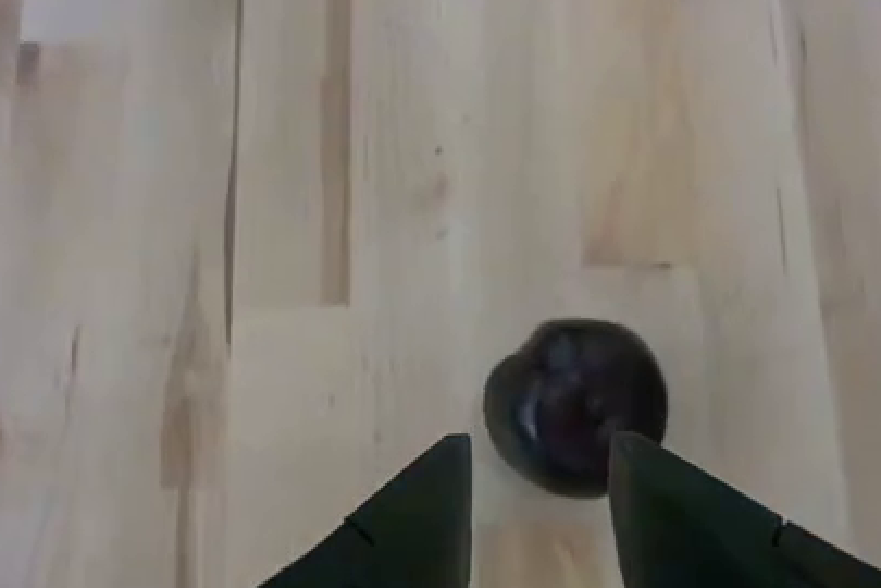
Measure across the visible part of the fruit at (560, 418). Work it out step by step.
Actual span ≈ 5.5 cm
Endpoints: (512, 464), (643, 343)
Span in the image = √((643 − 512)² + (464 − 343)²) = 178 px
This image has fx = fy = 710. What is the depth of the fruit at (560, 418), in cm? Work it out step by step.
Distance = focal length × actual span / span in the image = 710 × 5.5 / 178 = 21.9 cm
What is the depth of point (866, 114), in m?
0.282
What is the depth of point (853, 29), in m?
0.290
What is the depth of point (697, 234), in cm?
27.0
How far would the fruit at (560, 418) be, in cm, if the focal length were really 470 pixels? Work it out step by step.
Distance = focal length × actual span / span in the image = 470 × 5.5 / 178 = 14.5 cm
